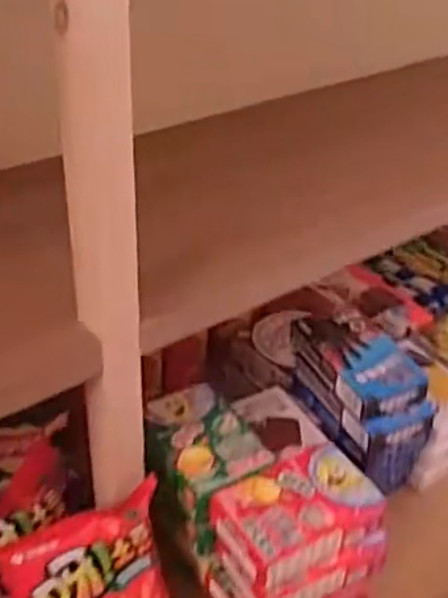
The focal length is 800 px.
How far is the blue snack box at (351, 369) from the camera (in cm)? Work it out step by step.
Edge pixels: (302, 318), (408, 407)
Actual size: about 15.2 cm
Size in pixels = sqrt((408 - 302)^2 + (407 - 318)^2) = 138 px
Distance = focal length * actual size / size in pixels = 800 * 15.2 / 138 = 88.1 cm
